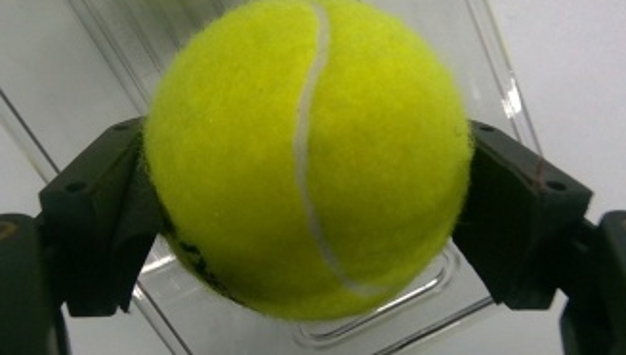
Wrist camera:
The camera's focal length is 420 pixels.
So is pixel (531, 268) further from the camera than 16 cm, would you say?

No.

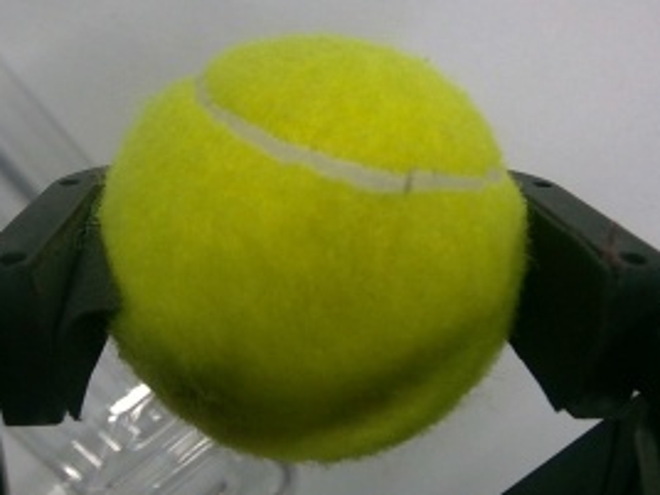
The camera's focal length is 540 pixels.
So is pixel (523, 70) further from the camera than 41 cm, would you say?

No.

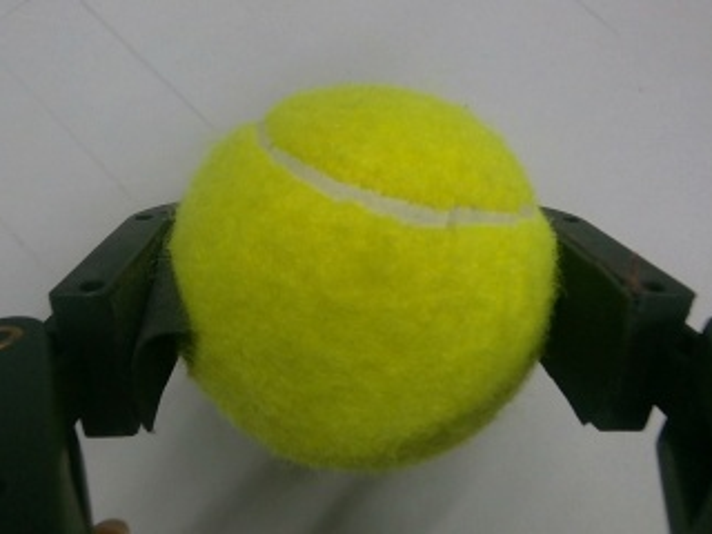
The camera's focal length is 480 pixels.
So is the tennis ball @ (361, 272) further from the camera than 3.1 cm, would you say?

Yes.

